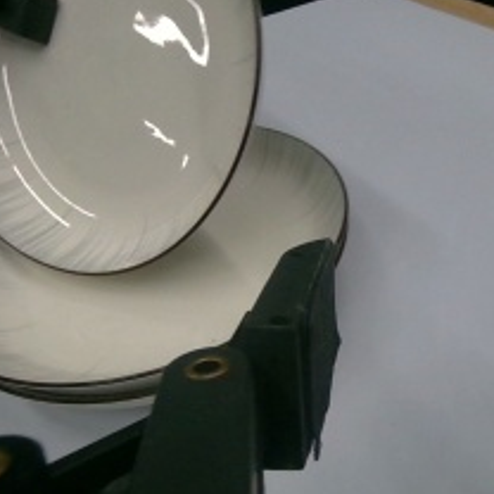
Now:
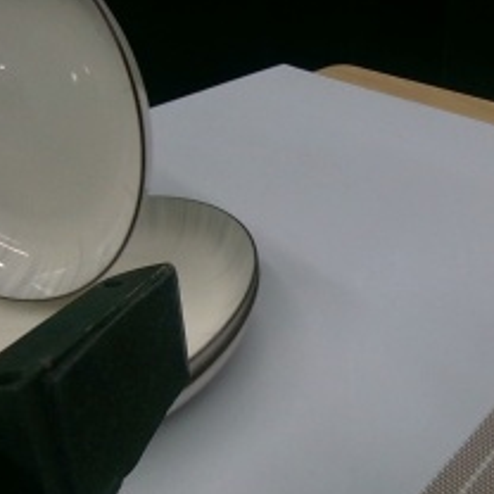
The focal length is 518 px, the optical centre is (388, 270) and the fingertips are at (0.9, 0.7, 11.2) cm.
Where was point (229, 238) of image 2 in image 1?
[314, 177]
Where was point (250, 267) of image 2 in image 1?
[339, 211]
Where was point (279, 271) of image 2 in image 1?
[363, 215]
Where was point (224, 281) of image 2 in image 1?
[308, 223]
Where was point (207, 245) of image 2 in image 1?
[290, 183]
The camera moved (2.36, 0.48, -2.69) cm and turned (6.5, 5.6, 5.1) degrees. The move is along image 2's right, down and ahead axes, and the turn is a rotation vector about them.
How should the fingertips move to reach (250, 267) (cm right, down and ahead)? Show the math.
Same point in image 1: (339, 211)
Lens distortion: small
Corrected for the turn = (339, 211) rotated by (-6.5, -5.6, -5.1) degrees = (285, 276)
Disparity in x = 285 - 250 = 35 px
Pixels from centre = 285 - 388 = -103 px
Depth = (focal length × move right - pixels from centre × move ahead) / disparity = (518 × 2.36 - (-103) × (-2.69)) / 35 = (1222.48 - 277.07) / 35 = 945.41 / 35 = 27.0 cm
Right of the camera = (x - centre x) × depth / focal length = (250 - 388) × 27.0 / 518 = -7.2 cm
Down from the camera = (y - centre y) × depth / focal length = (267 - 270) × 27.0 / 518 = -0.2 cm
From the fingertips = (right, down, depth) - fingertips = (-7.2, -0.2, 27.0) - (0.9, 0.7, 11.2) = (-8.1, -0.9, 15.8) cm
Between the fingers? no
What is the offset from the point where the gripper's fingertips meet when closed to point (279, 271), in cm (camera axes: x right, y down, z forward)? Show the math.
Same point in image 1: (363, 215)
Lens distortion: small
Corrected for the turn = (363, 215) rotated by (-6.5, -5.6, -5.1) degrees = (310, 278)
Disparity in x = 310 - 279 = 31 px
Pixels from centre = 310 - 388 = -78 px
Depth = (focal length × move right - pixels from centre × move ahead) / disparity = (518 × 2.36 - (-78) × (-2.69)) / 31 = (1222.48 - 209.82) / 31 = 1012.66 / 31 = 32.7 cm
Right of the camera = (x - centre x) × depth / focal length = (279 - 388) × 32.7 / 518 = -6.9 cm
Down from the camera = (y - centre y) × depth / focal length = (271 - 270) × 32.7 / 518 = 0.1 cm
From the fingertips = (right, down, depth) - fingertips = (-6.9, 0.1, 32.7) - (0.9, 0.7, 11.2) = (-7.8, -0.6, 21.5) cm
Between the fingers? no
